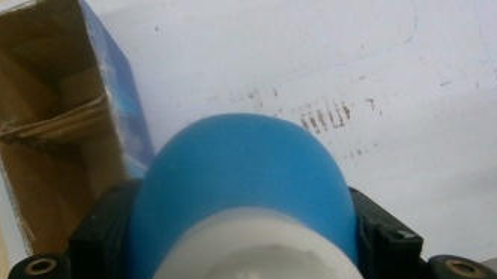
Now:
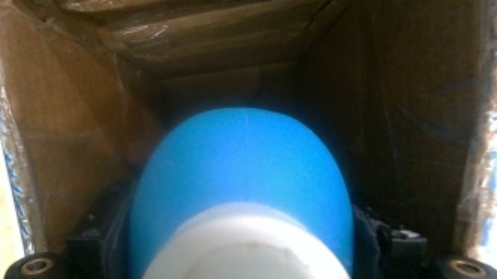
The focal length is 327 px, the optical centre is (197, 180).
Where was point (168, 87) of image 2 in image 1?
[81, 148]
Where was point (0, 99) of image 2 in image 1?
[2, 170]
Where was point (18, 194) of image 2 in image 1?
[10, 196]
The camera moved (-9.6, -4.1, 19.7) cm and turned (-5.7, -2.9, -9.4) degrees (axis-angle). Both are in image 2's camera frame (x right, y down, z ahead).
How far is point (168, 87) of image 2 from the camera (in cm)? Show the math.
Same point in image 1: (81, 148)
Lens distortion: small
Without the rotation = (81, 148) rotated by (5.7, 2.9, 9.4) degrees = (107, 98)
Disparity in x = 107 - 168 = -61 px
Pixels from centre = 107 - 197 = -90 px
Depth = (focal length · move right - pixels from centre · move ahead) / disparity = (327 · (-9.6) - (-90) · 19.7) / (-61) = (-3139.2 - (-1773)) / (-61) = -1366.2 / (-61) = 22.4 cm
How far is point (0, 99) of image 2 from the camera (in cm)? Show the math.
Same point in image 1: (2, 170)
Lens distortion: small
Without the rotation = (2, 170) rotated by (5.7, 2.9, 9.4) degrees = (28, 108)
Disparity in x = 28 - 0 = 28 px
Pixels from centre = 28 - 197 = -169 px
Depth = (focal length · move right - pixels from centre · move ahead) / disparity = (327 · (-9.6) - (-169) · 19.7) / 28 = (-3139.2 - (-3329.3)) / 28 = 190.1 / 28 = 6.8 cm
